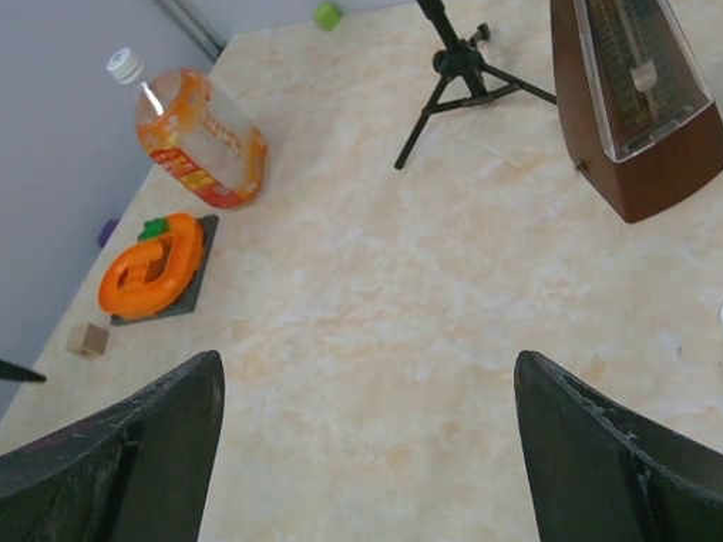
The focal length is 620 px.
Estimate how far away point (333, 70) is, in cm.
77.8
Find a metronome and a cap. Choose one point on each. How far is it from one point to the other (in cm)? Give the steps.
Metronome: at (644, 128), depth: about 42.0 cm
Cap: at (123, 64), depth: about 58.7 cm
Offset across the image: about 44.1 cm
Depth offset = 58.7 - 42.0 = 16.7 cm
Straight-line distance = sqrt(offset across the image^2 + depth offset^2) = sqrt(44.1^2 + 16.7^2) = 47.2 cm
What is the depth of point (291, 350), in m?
0.579
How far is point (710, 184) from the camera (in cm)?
45.9
